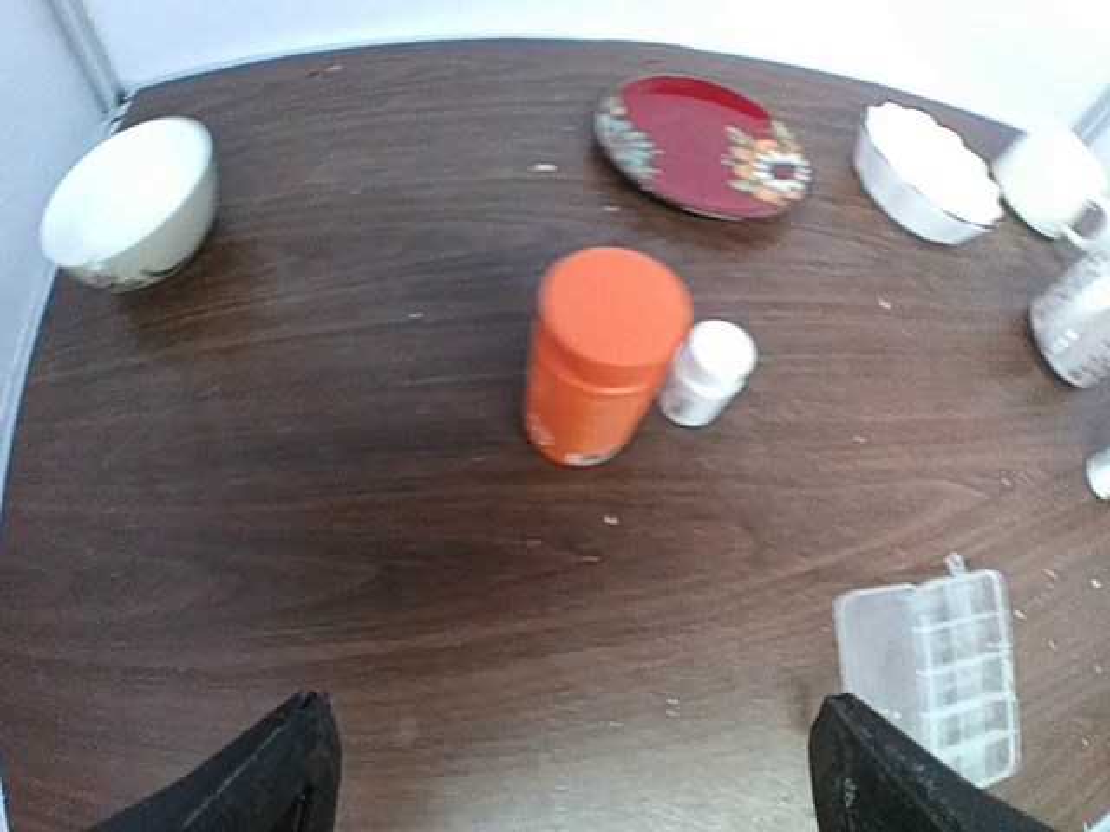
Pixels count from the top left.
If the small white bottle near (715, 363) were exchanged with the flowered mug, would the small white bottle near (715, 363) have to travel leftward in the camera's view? no
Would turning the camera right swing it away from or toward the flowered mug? toward
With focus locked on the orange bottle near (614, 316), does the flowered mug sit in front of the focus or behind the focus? behind the focus
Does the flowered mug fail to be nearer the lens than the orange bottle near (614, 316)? yes
